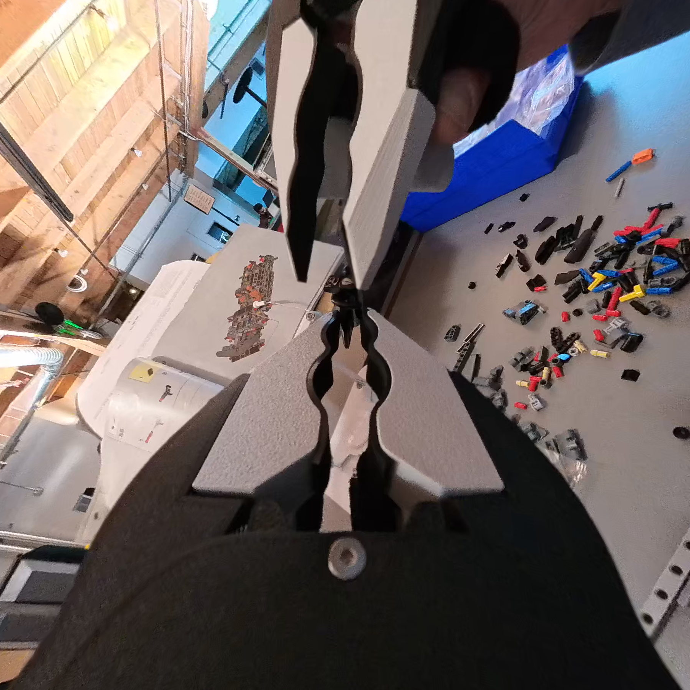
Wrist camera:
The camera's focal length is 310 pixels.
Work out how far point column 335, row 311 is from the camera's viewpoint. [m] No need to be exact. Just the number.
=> 0.13
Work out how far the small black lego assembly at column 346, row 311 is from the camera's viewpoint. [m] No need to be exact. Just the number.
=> 0.13
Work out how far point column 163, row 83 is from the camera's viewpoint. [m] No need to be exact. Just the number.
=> 4.67
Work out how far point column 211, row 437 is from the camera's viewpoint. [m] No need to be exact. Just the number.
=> 0.07
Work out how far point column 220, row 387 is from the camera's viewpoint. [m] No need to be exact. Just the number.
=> 0.37
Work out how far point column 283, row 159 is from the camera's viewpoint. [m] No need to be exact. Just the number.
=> 0.14
